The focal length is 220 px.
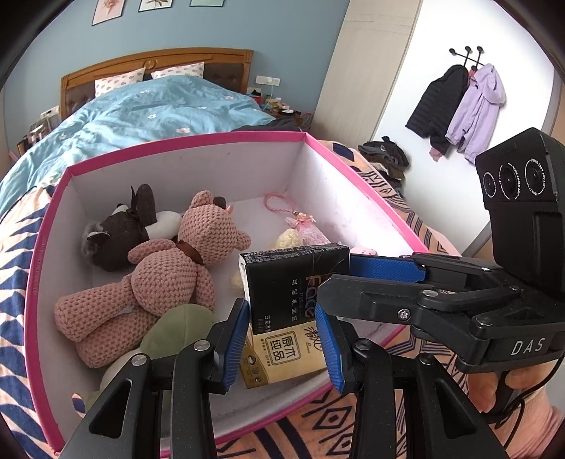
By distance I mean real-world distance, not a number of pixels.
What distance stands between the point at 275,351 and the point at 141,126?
0.98 m

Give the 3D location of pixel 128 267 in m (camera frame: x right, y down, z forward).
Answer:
(-0.142, 0.018, 0.161)

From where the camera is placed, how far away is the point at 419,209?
1.31 m

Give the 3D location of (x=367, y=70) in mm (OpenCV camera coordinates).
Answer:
(714, -1516, 1293)

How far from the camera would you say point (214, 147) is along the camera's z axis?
0.20 meters

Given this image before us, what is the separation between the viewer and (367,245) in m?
0.21

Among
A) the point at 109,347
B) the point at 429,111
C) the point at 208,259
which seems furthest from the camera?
the point at 429,111

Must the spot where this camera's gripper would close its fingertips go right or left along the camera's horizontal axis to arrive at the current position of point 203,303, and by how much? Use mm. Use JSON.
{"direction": "left", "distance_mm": 65}

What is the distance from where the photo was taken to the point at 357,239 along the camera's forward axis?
221 millimetres

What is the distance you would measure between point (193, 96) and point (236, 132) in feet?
4.16

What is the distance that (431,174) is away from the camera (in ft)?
3.81

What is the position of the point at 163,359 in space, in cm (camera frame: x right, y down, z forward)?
(-4.9, 4.6, 7.0)

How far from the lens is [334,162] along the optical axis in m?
0.22

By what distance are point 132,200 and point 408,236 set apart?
0.833 feet

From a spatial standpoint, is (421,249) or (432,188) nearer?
(421,249)

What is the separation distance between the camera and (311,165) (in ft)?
0.82

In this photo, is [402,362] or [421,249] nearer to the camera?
[402,362]

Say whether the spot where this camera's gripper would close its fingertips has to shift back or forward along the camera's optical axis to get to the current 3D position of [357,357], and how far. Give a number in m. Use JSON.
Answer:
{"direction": "back", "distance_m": 0.057}

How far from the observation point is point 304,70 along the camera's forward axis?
1614mm

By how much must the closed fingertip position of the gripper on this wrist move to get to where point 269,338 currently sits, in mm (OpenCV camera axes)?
(-9, 26, 7)

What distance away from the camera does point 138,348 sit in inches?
4.25

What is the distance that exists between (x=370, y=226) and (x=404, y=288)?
5.26 inches

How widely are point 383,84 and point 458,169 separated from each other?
904mm

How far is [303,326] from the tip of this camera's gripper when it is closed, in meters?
0.03

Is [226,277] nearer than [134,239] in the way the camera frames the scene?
No

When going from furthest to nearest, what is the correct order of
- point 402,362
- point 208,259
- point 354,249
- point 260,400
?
point 354,249
point 208,259
point 260,400
point 402,362

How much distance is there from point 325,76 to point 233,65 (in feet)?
3.25
